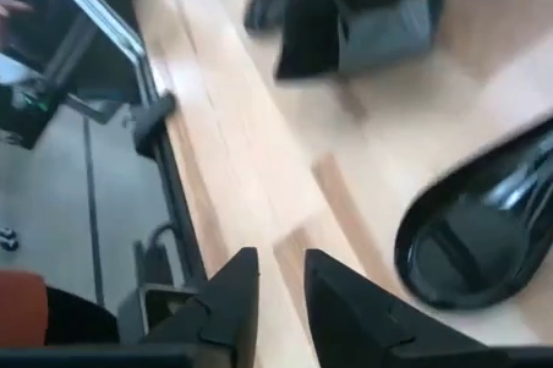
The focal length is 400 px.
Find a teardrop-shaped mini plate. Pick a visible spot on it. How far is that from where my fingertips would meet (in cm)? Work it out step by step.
Where the fingertips would meet: at (281, 264), depth ≈ 10.9 cm
Teardrop-shaped mini plate: at (481, 223), depth ≈ 14.4 cm
Ahead = object depth − fingertip depth = 14.4 − 10.9 = 3.5 cm
Right of the fingertips ≈ 7.7 cm
Down from the fingertips ≈ -0.9 cm
Straight-line distance = √(ahead² + right² + down²) = √(3.5² + 7.7² + (-0.9)²) = 8.5 cm
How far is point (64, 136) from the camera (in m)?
2.179
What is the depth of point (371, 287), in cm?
7.9
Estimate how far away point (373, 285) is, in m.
0.081
